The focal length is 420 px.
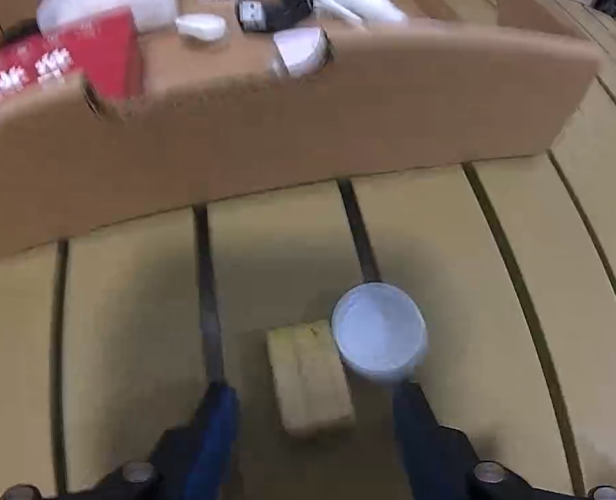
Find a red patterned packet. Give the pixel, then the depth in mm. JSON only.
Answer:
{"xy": [48, 61], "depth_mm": 154}

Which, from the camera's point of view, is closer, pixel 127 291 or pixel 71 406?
pixel 71 406

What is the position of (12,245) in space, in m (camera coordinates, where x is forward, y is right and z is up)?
(0.136, -0.118, 0.004)

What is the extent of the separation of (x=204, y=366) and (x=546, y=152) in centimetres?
19.6

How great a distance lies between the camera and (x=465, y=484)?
7.0 centimetres

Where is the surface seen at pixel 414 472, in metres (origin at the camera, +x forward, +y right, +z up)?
(0.082, 0.024, -0.050)

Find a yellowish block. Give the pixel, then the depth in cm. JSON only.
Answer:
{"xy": [311, 384], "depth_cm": 11.6}

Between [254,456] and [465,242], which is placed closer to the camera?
[254,456]

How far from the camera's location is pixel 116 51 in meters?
0.154

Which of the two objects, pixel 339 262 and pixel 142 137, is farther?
pixel 339 262

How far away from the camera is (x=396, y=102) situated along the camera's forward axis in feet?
0.435

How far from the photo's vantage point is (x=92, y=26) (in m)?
0.165

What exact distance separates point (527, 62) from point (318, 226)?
0.333ft

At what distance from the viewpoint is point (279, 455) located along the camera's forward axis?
0.114m

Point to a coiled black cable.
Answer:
(274, 3)

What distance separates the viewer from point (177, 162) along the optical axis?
0.431 ft

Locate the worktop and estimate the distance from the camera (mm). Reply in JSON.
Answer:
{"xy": [554, 290], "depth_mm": 149}

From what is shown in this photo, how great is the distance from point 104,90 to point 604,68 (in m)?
0.361

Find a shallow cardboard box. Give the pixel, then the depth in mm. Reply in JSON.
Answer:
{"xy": [210, 155], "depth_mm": 133}

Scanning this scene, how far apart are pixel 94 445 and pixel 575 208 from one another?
0.742 feet

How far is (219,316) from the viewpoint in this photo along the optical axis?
13.6 cm

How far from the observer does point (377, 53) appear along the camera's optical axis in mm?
112

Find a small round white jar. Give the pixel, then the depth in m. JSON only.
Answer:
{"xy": [378, 334], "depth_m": 0.126}
